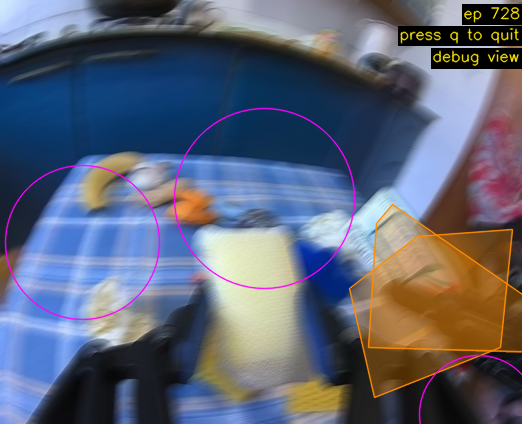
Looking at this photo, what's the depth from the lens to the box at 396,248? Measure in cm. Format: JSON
{"answer_cm": 14.9}
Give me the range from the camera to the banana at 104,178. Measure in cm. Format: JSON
{"answer_cm": 29.7}
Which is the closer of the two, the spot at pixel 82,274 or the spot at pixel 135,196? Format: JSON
{"answer": "spot at pixel 82,274"}
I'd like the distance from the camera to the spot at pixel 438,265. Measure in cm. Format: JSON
{"answer_cm": 12.5}
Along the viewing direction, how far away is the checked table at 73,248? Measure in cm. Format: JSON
{"answer_cm": 21.9}
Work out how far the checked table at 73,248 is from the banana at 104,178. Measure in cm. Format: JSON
{"answer_cm": 12.3}
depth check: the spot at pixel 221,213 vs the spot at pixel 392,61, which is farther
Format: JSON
{"answer": "spot at pixel 392,61"}
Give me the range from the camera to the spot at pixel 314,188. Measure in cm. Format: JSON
{"answer_cm": 44.6}
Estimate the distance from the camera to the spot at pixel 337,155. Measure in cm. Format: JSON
{"answer_cm": 92.7}
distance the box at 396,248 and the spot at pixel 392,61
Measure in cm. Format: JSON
{"answer_cm": 118.5}
